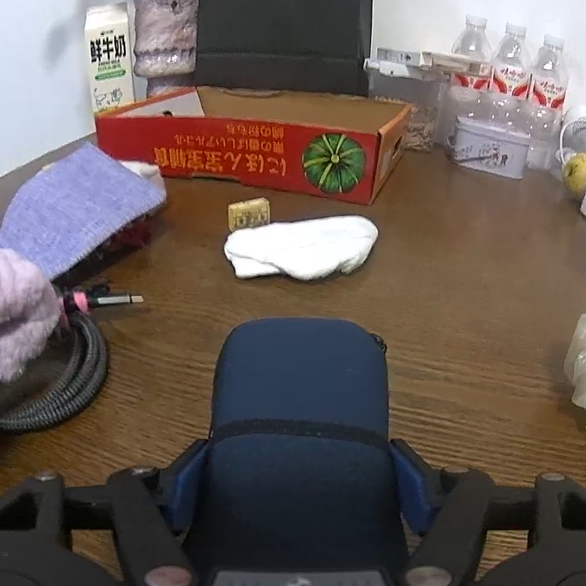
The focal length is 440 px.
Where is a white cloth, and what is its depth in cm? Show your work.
Position in the image: (314, 248)
Opposite edges: (227, 258), (374, 242)
Apparent size = sqrt((374 - 227)^2 + (258 - 242)^2) = 148 px
Physical size: about 10.0 cm
Depth = focal length * physical size / apparent size = 440 * 10.0 / 148 = 29.7 cm
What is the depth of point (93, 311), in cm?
25.3
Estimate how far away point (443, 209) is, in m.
0.40
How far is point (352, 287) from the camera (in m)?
0.28
